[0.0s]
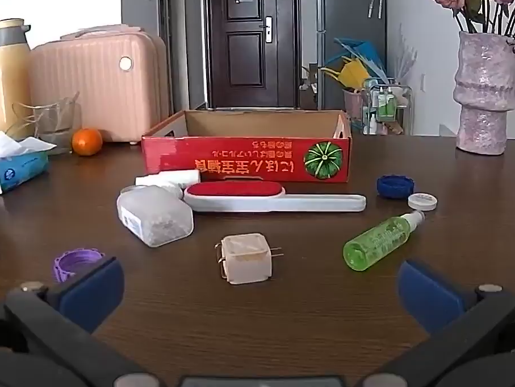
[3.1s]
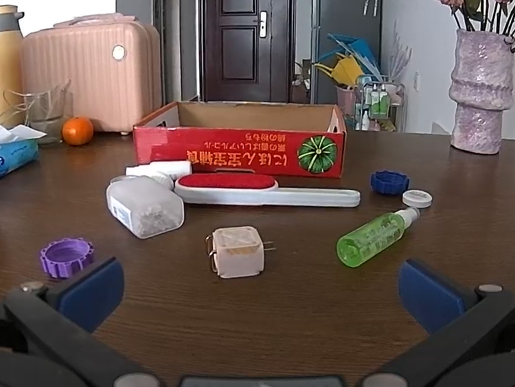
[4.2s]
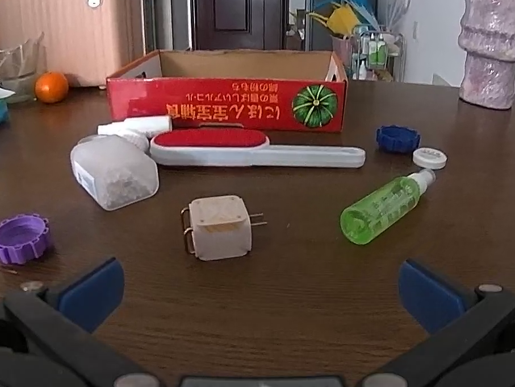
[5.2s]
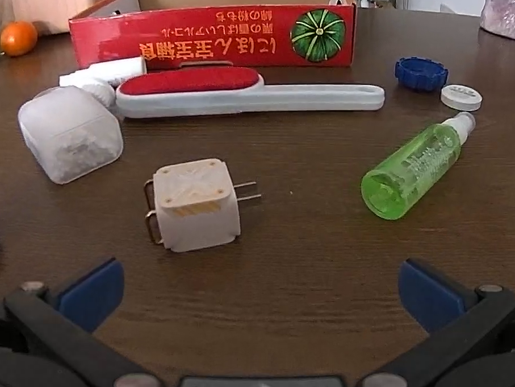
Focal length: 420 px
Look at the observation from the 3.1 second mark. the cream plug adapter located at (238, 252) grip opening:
0.05 m
